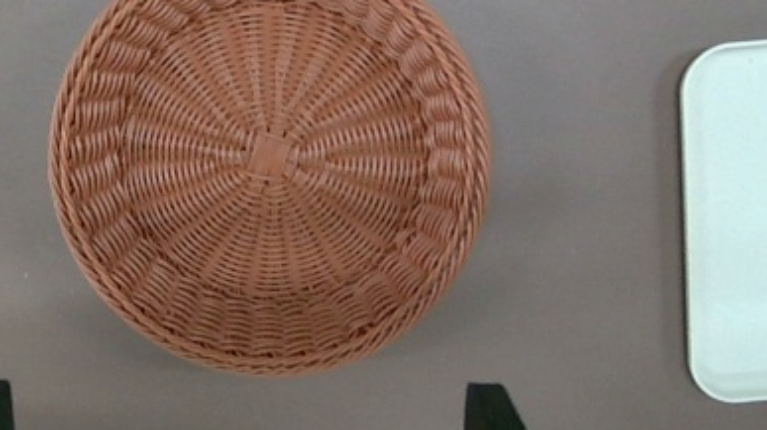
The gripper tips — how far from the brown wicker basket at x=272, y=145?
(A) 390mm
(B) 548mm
A
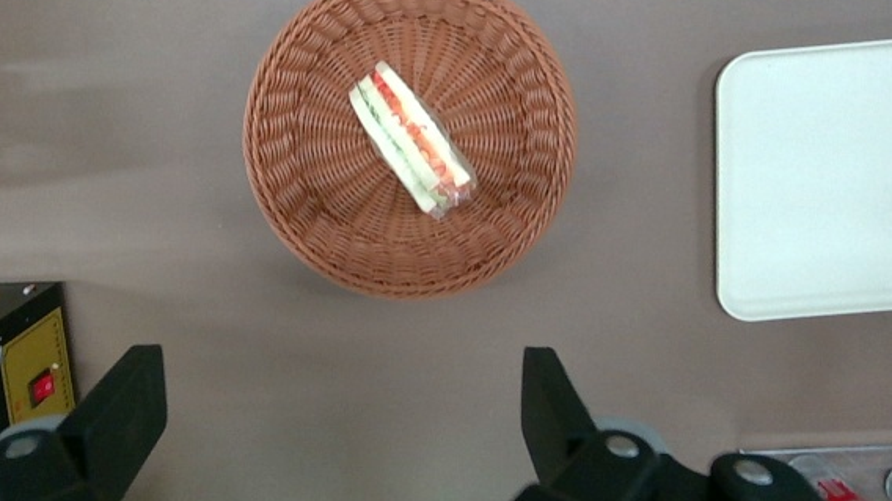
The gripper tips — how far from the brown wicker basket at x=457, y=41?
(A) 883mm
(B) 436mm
B
